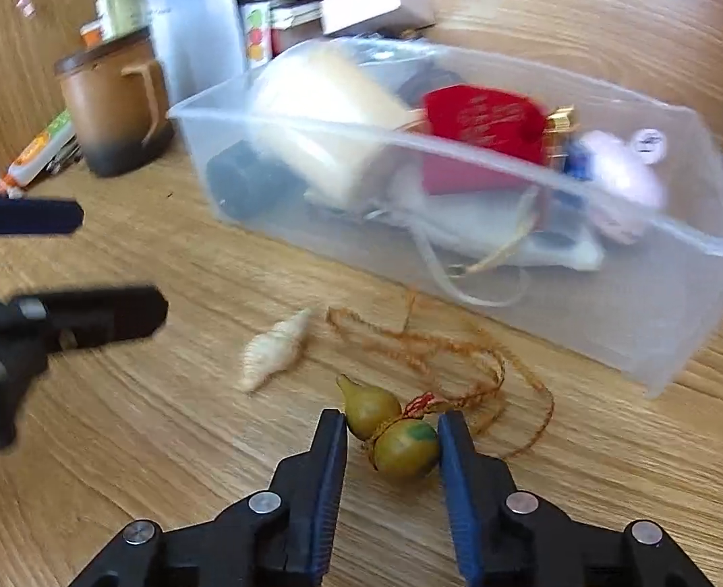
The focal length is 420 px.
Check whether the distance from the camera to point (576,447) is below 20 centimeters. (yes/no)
yes
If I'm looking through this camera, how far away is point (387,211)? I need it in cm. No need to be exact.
The camera is 16 centimeters from point (387,211).
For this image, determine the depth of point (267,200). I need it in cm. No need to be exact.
I'd say 20 centimeters.
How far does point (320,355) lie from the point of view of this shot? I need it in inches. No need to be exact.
I'd estimate 6 inches.
